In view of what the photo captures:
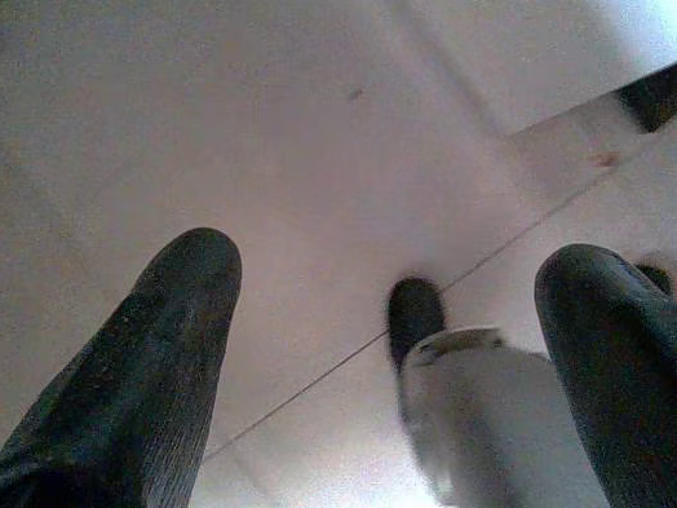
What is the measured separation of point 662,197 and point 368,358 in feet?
1.302

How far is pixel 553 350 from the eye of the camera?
98mm

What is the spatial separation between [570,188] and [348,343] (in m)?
0.318

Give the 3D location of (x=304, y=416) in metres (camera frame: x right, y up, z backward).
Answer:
(-0.040, -0.192, -0.625)

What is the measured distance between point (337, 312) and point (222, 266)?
52.7 cm

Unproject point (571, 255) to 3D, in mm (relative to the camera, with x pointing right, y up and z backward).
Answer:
(43, 0, -96)

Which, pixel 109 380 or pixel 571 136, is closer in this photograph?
pixel 109 380

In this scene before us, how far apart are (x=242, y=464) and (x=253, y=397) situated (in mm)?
83

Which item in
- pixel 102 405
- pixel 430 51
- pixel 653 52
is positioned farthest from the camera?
pixel 430 51

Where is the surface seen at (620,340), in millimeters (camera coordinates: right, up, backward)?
(40, -12, -73)

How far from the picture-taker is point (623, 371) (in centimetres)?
7.3

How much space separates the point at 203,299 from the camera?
0.082 metres

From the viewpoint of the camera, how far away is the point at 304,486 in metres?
0.633

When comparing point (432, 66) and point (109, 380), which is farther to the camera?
point (432, 66)

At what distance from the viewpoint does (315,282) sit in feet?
2.012

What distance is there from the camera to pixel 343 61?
0.601 m

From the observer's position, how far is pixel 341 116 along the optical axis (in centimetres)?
60.4

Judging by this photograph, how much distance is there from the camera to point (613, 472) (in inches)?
3.03

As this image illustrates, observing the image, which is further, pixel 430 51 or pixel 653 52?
pixel 430 51

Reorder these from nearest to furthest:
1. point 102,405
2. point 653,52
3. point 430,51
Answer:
point 102,405 < point 653,52 < point 430,51

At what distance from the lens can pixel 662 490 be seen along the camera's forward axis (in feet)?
0.215

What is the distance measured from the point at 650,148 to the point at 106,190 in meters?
0.639

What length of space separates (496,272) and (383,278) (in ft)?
0.443
